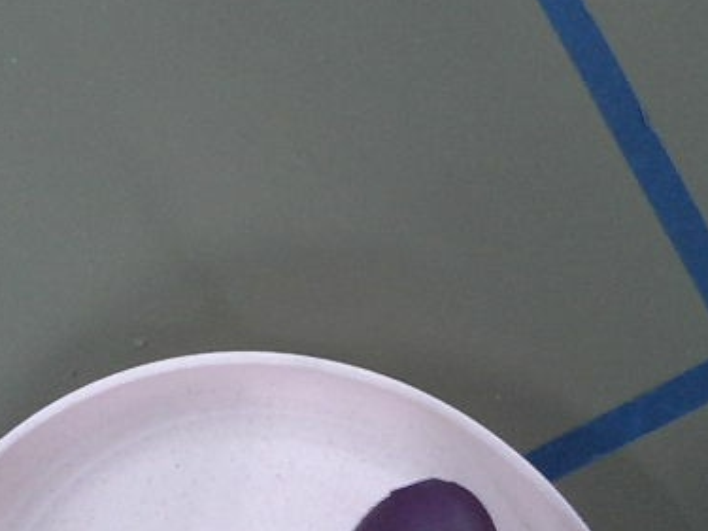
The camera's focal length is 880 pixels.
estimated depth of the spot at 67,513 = 237mm
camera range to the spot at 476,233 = 235mm
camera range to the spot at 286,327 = 239mm
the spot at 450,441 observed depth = 220mm
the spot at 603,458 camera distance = 235mm
